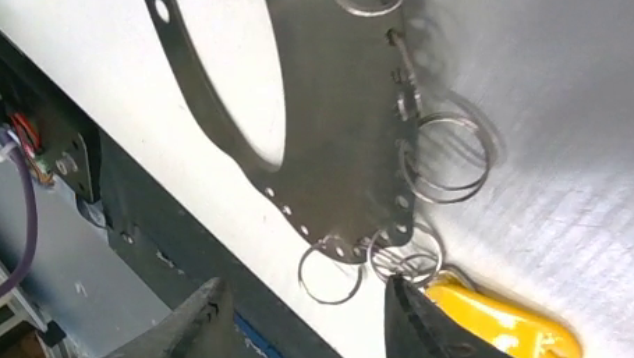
Operator: Say the depth of the point at (507, 269). Use m. Answer in JSON.
Robot: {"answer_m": 0.167}
Operator: Check whether the distance from the camera to the point at (471, 190) is below 0.32 meters. Answer in JSON.
Robot: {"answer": true}
Operator: Compare the point at (471, 73) with the point at (68, 52): which one is closer to the camera? Answer in JSON.
Robot: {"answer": "point at (471, 73)"}
Operator: How far away does the point at (477, 103) sit from the point where this was shot? Use m. Answer in JSON.
Robot: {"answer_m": 0.145}
Operator: How far does the camera sit from the point at (107, 32)? Use m. Answer in JSON.
Robot: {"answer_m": 0.249}
Operator: How far does the camera sit from the point at (318, 187)? Use m. Answer in JSON.
Robot: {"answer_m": 0.204}
